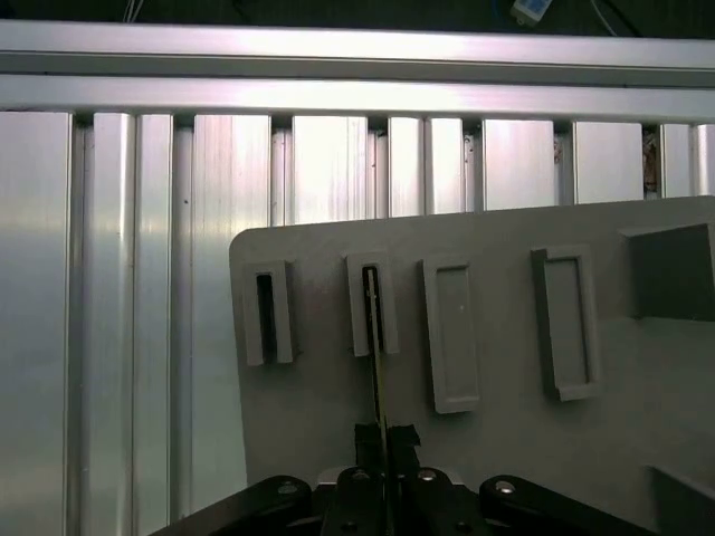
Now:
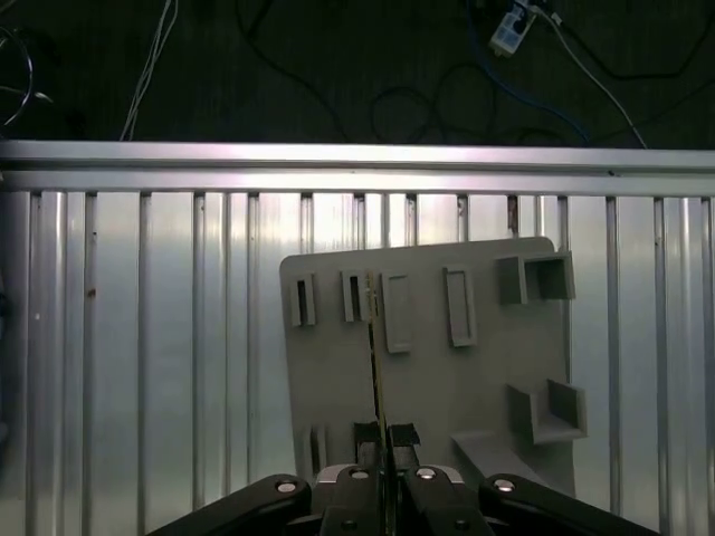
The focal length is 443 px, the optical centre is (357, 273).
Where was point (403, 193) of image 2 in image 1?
[458, 118]
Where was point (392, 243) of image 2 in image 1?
[437, 208]
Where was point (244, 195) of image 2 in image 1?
[167, 119]
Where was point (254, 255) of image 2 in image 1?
[183, 226]
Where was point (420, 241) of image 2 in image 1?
[488, 204]
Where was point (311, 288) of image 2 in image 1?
[284, 289]
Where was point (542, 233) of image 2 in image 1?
[703, 191]
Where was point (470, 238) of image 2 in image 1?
[577, 198]
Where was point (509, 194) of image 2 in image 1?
[645, 122]
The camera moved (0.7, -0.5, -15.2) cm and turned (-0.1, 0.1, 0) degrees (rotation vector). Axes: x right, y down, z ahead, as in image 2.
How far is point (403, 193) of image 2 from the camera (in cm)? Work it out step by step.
Match in image 1: (458, 118)
Lens distortion: small
Without the rotation = (458, 118) rotated by (0.1, -0.1, 0) degrees = (457, 117)
Disparity in y = 117 - 193 = -76 px
Pixels from centre = 117 - 273 = -156 px
Depth = (focal length * move down - pixels from centre * move ahead) / disparity = (443 * (-0.5) - (-156) * (-15.2)) / (-76) = (-221.5 - 2371.2) / (-76) = -2592.7 / (-76) = 34.1 cm
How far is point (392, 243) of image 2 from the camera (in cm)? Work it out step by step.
Match in image 1: (437, 208)
Lens distortion: small
Without the rotation = (437, 208) rotated by (0.1, -0.1, 0) degrees = (436, 207)
Disparity in x = 436 - 392 = 44 px
Pixels from centre = 436 - 357 = 79 px
Depth = (focal length * move right - pixels from centre * move ahead) / disparity = (443 * 0.7 - 79 * (-15.2)) / 44 = (310.1 - (-1200.8)) / 44 = 1510.9 / 44 = 34.3 cm
